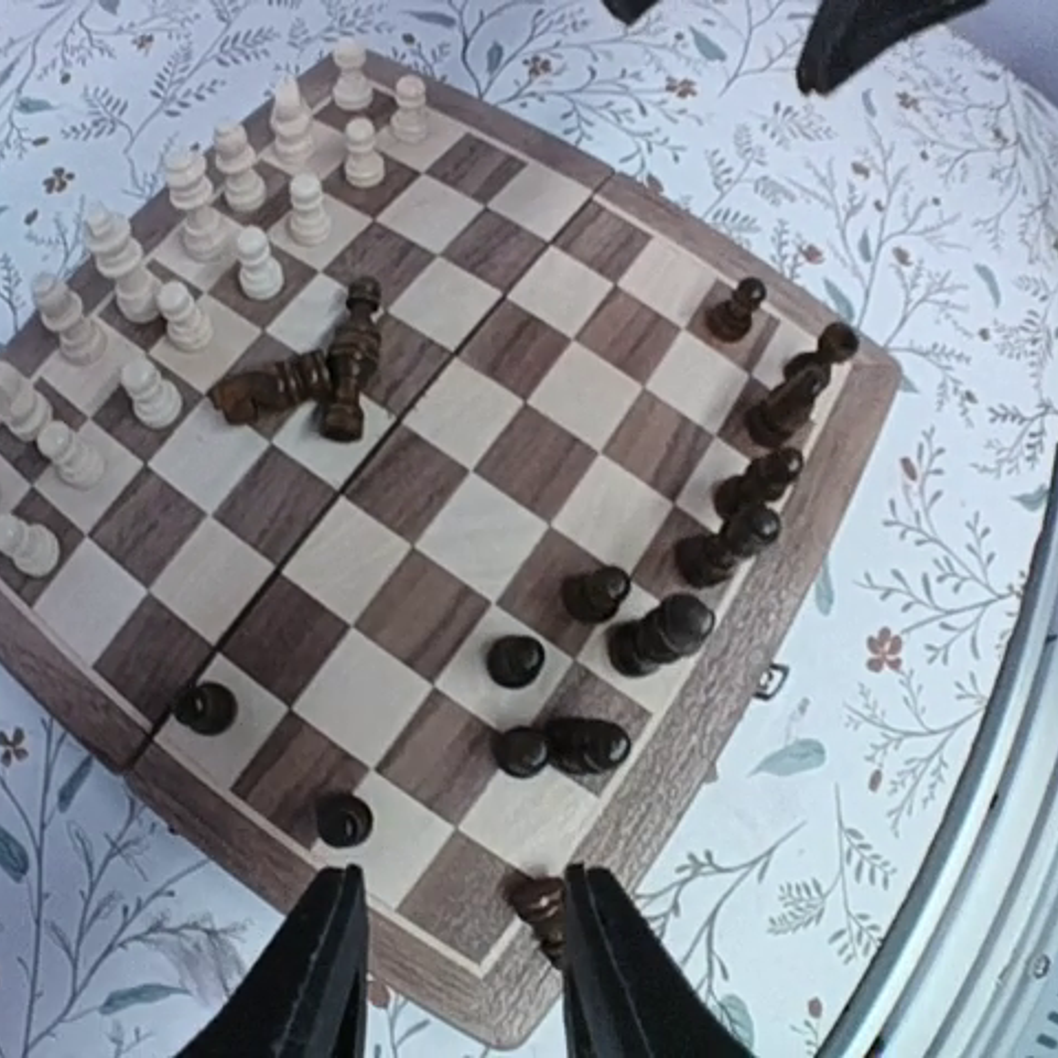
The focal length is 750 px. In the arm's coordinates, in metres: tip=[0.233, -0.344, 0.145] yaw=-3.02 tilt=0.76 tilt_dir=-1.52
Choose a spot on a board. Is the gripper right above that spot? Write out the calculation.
Board: at (554, 402)
Going straight down, the gripper lands at: (439, 824)
Error right in the picture ≈ 0.037 m
Error up in the picture ≈ 0.132 m
Picture right, in the arm's axes = (cos(yaw), sin(yaw)) = (cos(-3.02), sin(-3.02)) = (-0.993, -0.121)
Picture up, in the arm's axes = (-sin(yaw), cos(yaw)) = (0.121, -0.993)
Move = error right × picture right + error up × picture up = 0.037 × (-0.993, -0.121) + 0.132 × (0.121, -0.993) = (-0.021, -0.136) m
Goal = tip + move = (0.233, -0.344) + (-0.021, -0.136) = (0.212, -0.480) m
Distance to move = √((-0.021)² + (-0.136)²) = 0.138 m
Lined up (within 0.02 m)? 0.138 ≥ 0.02, so no
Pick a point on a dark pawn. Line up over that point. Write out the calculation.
Dark pawn: at (765, 479)
Going straight down, the gripper lands at: (439, 824)
Error right in the picture ≈ 0.094 m
Error up in the picture ≈ 0.095 m
Picture right, in the arm's axes = (cos(yaw), sin(yaw)) = (cos(-3.02), sin(-3.02)) = (-0.993, -0.121)
Picture up, in the arm's axes = (-sin(yaw), cos(yaw)) = (0.121, -0.993)
Move = error right × picture right + error up × picture up = 0.094 × (-0.993, -0.121) + 0.095 × (0.121, -0.993) = (-0.082, -0.106) m
Goal = tip + move = (0.233, -0.344) + (-0.082, -0.106) = (0.151, -0.450) m
Distance to move = √((-0.082)² + (-0.106)²) = 0.134 m
Already lined up (within 0.02 m)? 0.134 ≥ 0.02, so no
